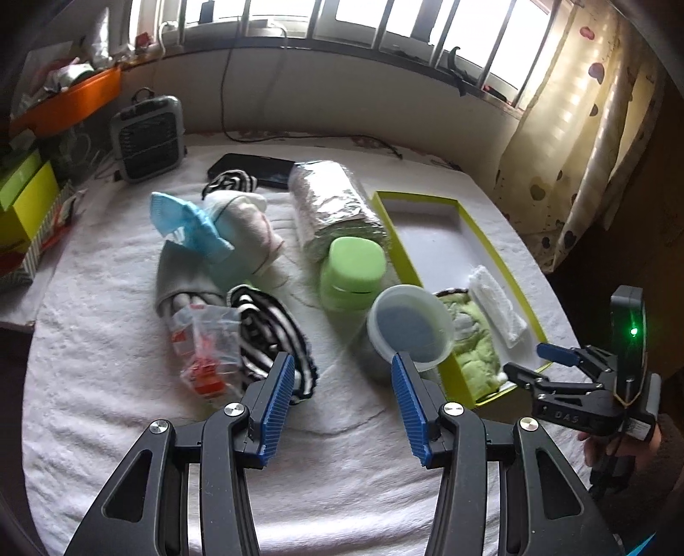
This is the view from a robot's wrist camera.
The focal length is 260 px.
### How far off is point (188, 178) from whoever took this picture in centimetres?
32.7 cm

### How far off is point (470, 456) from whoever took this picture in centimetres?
5.4 cm

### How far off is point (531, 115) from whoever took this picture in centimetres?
43.9 cm

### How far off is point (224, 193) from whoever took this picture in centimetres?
25.2 cm

